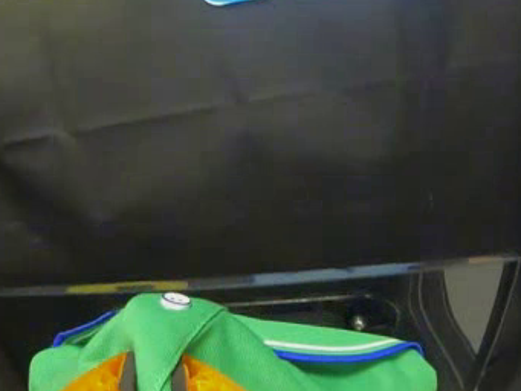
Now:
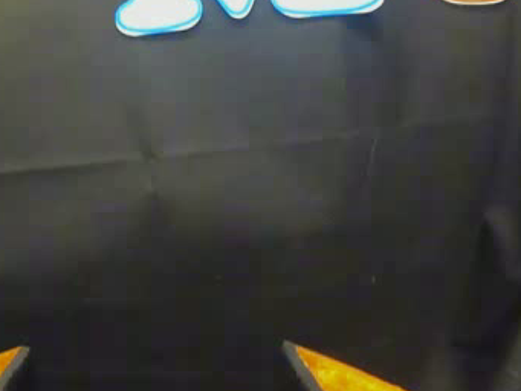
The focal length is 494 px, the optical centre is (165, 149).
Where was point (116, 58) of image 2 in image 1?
[205, 25]
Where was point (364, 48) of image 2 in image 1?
[411, 4]
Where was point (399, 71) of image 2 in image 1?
[443, 21]
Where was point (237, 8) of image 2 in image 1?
out of view
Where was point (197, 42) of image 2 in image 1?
[271, 7]
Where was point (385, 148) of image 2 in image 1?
[435, 89]
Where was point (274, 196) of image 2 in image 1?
[344, 131]
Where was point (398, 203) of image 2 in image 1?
[449, 135]
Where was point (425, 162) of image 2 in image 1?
[471, 100]
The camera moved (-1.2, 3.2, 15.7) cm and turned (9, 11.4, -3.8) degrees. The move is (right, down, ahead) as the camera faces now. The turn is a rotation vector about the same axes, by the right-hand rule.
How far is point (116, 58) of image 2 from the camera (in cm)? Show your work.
Match in image 1: (205, 25)
Lens distortion: too large to triangulate
Depth ≈ 63.4 cm
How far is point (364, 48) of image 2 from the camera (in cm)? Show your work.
Match in image 1: (411, 4)
Lens distortion: too large to triangulate
Depth ≈ 62.1 cm
